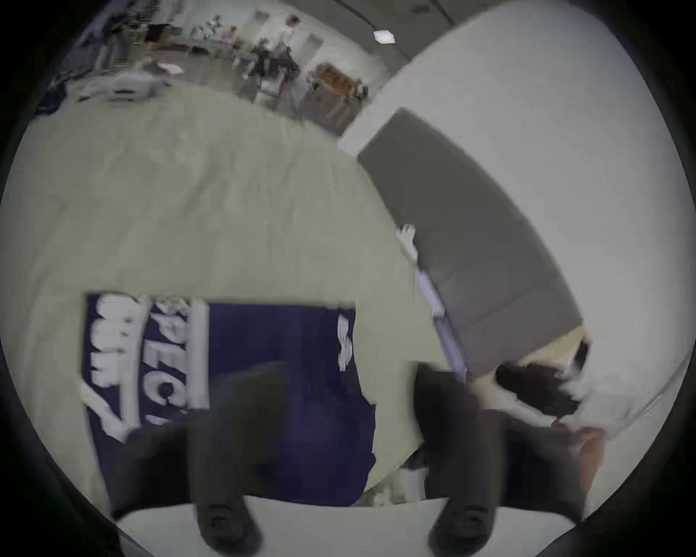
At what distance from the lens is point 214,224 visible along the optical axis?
0.236 m

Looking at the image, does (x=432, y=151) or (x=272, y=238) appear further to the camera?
(x=432, y=151)

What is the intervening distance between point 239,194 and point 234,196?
0.042 ft

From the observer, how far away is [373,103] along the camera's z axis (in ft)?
3.473

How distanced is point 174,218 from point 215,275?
102 millimetres

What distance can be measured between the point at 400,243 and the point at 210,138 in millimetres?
608

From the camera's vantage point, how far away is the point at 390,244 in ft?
1.935

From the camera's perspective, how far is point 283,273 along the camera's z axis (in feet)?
0.913

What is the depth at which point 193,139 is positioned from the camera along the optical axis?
0.272 metres

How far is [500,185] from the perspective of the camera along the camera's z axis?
483 mm

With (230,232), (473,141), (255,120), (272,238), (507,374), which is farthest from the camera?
(473,141)

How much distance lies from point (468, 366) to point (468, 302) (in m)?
0.190

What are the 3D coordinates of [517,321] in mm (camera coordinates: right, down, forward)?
(453, 112, 426)

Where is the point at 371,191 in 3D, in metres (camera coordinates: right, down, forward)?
(0.090, -0.351, 0.770)

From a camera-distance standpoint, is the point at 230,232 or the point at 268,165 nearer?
the point at 230,232

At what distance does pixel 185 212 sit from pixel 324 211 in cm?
29.0

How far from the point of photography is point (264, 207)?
320mm

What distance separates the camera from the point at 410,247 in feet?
2.085

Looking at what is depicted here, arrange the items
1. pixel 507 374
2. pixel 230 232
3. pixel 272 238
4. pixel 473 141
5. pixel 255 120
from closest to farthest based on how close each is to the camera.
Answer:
pixel 507 374, pixel 230 232, pixel 272 238, pixel 255 120, pixel 473 141

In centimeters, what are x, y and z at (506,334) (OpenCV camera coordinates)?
(43.2, 15.0, 44.1)

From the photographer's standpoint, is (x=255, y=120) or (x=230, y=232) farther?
(x=255, y=120)

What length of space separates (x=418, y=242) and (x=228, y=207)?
0.587m

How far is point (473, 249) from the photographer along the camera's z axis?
532mm
